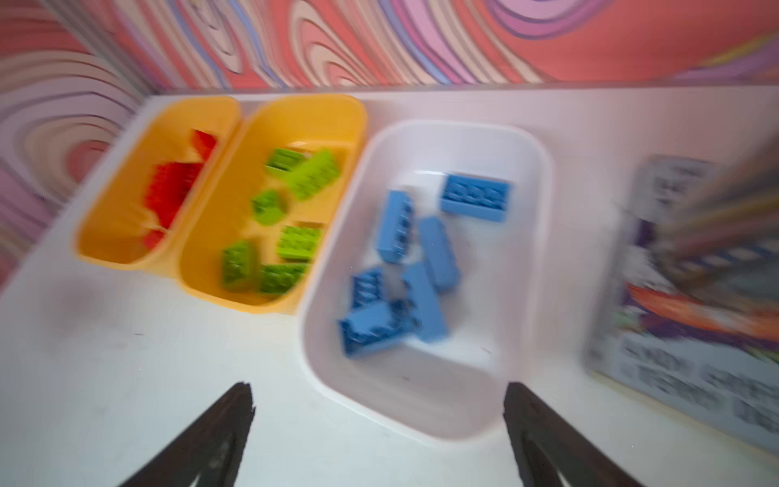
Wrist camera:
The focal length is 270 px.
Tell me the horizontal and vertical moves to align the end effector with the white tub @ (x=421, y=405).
0.041 m right / 0.125 m down.
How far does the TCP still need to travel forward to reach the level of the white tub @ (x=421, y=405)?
0.082 m.
